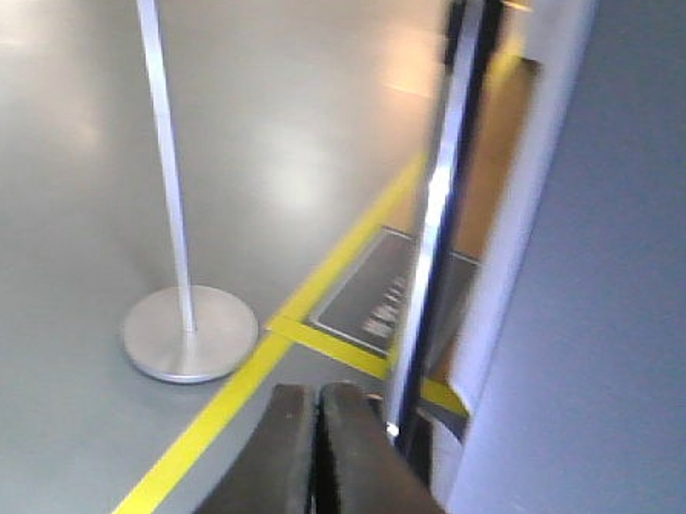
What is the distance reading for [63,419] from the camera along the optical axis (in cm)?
137.2

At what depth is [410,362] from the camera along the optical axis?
3.749 feet

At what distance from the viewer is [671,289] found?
1.618ft

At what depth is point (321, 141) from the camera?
2.30 metres

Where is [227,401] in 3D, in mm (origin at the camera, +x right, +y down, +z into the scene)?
(-218, 273, 1434)

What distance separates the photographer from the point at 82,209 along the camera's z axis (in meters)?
1.91

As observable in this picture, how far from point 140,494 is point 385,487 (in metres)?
1.28

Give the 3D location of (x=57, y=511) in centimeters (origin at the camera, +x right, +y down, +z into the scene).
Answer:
(-46.1, 41.2, 122.7)

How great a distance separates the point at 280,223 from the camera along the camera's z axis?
193.3cm

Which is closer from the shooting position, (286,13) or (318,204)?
(318,204)

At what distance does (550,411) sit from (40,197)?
5.461 ft

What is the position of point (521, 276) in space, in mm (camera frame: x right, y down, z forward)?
(124, 14, 535)

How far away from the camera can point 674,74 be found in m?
0.42

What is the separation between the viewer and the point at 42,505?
4.045 ft

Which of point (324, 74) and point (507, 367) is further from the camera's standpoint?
point (324, 74)

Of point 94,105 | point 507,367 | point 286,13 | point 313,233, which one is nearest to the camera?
point 507,367

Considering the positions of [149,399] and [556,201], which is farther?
[149,399]

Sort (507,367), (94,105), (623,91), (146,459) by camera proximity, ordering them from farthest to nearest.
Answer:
(94,105), (146,459), (507,367), (623,91)

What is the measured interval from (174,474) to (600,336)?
3.115 ft

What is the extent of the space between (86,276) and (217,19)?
1702 mm

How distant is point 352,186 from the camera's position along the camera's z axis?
2.10 metres

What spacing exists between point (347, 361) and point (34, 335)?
640mm

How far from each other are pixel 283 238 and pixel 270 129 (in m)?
0.58
